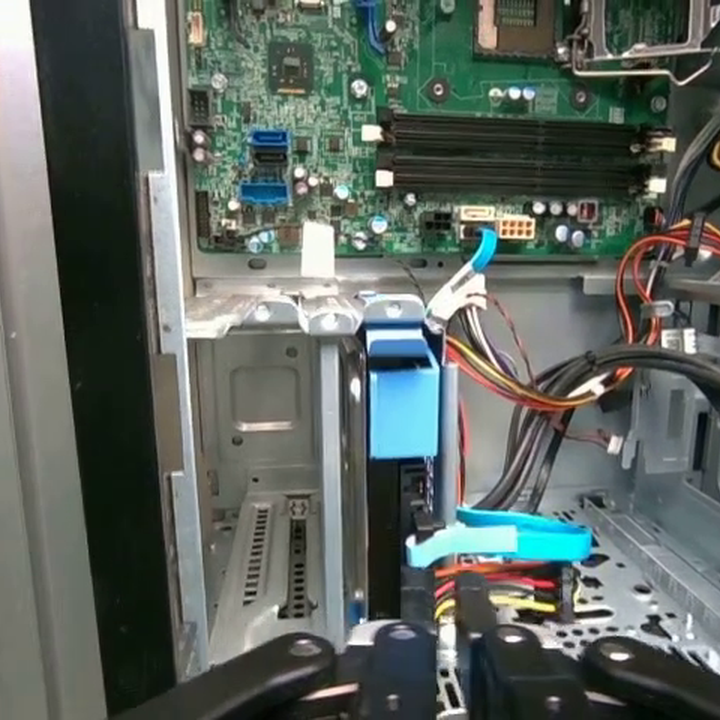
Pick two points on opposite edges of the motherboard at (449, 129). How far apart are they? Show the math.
Actual span ~ 24.0 cm
Opposite edges: (188, 129), (663, 129)
Apparent span = 663 - 188 = 475 px
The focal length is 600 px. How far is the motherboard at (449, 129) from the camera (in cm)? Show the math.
Distance from the camera = focal length * actual span / apparent span = 600 * 24.0 / 475 = 30.3 cm
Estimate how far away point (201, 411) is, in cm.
32.1
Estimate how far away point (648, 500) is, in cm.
34.8
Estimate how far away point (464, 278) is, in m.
0.266
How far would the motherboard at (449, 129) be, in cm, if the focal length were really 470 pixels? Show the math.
Distance from the camera = focal length * actual span / apparent span = 470 * 24.0 / 475 = 23.7 cm
